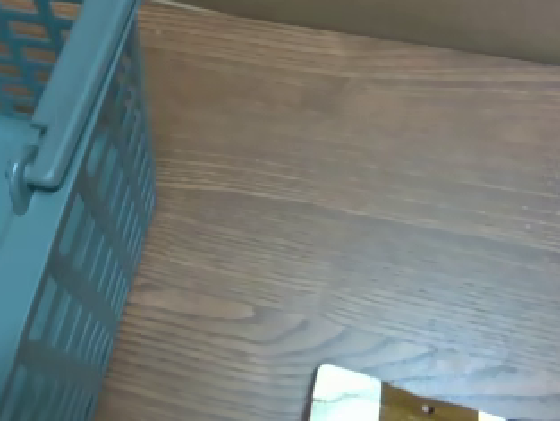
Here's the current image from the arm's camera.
What's farther from the viewpoint: point (2, 346) or point (93, 68)? Return JSON. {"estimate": "point (93, 68)"}
Say the depth of point (464, 346). (Unit: cm) Return JSON. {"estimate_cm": 43}
Please tell me the depth of point (517, 115) as seen from the camera. (Unit: cm) Return JSON. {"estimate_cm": 50}
